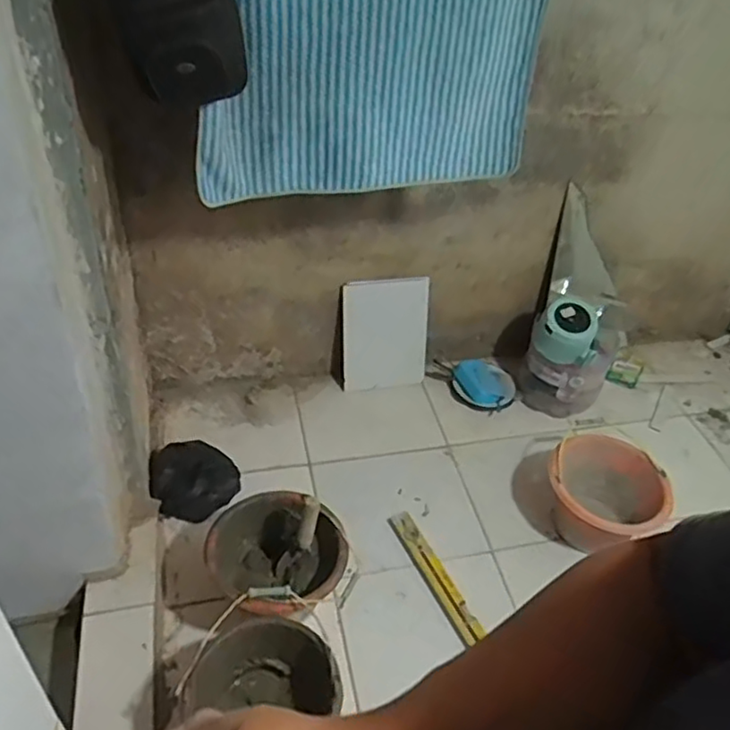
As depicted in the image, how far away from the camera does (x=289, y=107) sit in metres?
1.154

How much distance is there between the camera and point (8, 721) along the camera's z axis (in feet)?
1.994

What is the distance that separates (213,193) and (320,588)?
0.811 metres

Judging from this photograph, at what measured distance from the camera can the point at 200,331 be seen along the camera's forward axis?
74.70 inches

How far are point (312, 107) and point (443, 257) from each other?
36.11 inches

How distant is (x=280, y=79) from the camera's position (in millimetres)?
1115

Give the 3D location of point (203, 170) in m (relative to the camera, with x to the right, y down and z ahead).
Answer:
(-0.292, -0.352, 1.171)

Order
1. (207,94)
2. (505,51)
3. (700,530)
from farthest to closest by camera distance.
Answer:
1. (505,51)
2. (207,94)
3. (700,530)

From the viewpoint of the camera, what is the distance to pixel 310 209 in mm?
1740

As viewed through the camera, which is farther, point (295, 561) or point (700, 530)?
point (295, 561)

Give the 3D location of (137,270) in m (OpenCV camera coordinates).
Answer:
(-0.594, -0.247, 1.701)

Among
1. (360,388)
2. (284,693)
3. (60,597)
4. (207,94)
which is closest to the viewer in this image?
(207,94)

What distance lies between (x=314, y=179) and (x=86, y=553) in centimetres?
98.0

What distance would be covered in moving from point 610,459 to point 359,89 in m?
1.112

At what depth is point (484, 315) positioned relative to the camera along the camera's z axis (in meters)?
2.181

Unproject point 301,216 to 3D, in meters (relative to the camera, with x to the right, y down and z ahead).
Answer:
(-0.172, -0.402, 1.743)

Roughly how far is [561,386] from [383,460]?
58.6 centimetres

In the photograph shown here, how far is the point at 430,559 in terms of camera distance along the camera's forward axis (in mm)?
1610

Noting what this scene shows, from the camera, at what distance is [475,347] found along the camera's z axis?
7.295 ft

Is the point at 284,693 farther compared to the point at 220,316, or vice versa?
the point at 220,316

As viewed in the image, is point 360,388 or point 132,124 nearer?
point 132,124

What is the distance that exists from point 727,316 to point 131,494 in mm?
2192

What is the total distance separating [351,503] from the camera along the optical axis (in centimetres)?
175.4
